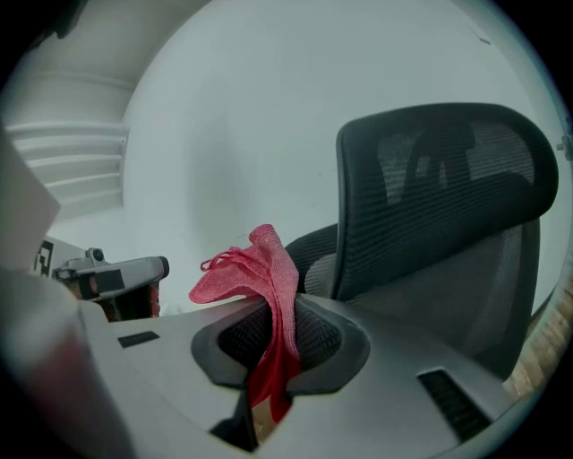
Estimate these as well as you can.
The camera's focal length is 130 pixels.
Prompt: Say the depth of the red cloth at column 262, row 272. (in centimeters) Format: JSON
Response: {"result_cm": 8.1}

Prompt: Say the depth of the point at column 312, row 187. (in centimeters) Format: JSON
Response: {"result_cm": 24.5}

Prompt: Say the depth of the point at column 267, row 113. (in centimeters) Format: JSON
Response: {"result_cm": 23.9}

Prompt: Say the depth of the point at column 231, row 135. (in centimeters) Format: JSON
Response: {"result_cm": 27.7}

